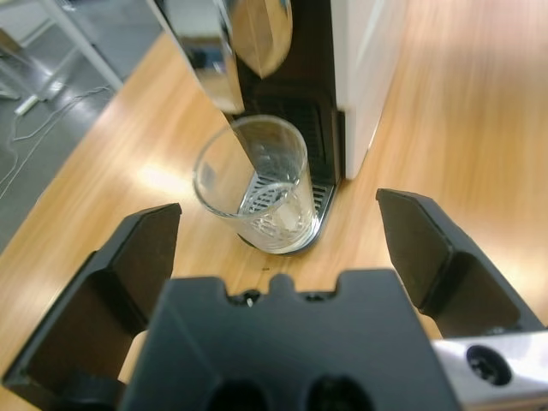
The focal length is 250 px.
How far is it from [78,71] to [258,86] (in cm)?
305.4

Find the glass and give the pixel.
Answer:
(257, 184)

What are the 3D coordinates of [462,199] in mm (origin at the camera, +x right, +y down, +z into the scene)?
(160, -19, 221)

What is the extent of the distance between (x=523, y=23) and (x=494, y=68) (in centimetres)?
9.3

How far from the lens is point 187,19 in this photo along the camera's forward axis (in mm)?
101

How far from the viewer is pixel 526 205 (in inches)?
8.13

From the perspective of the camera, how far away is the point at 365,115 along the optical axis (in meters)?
0.197

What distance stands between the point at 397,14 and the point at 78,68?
10.157ft

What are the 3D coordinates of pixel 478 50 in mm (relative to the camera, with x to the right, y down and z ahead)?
(225, -194, 281)

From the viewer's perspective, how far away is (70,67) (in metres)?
2.334

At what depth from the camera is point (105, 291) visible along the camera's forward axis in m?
0.073

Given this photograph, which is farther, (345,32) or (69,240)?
(69,240)

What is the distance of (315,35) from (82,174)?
389 mm

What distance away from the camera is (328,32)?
0.111 meters

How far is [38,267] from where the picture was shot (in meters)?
0.310

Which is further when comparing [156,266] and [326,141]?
[326,141]

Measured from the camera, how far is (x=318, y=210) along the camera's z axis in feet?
0.733

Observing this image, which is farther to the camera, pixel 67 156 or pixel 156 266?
pixel 67 156
